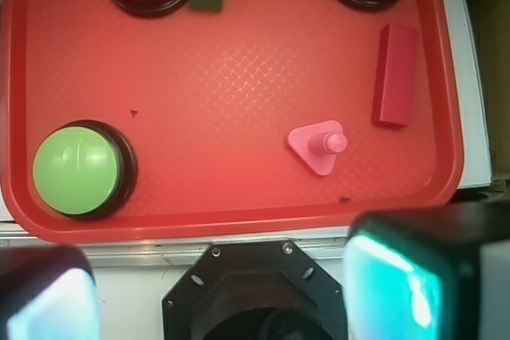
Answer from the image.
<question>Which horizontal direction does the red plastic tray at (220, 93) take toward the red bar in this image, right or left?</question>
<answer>right</answer>
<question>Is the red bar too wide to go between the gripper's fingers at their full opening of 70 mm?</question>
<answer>nope</answer>
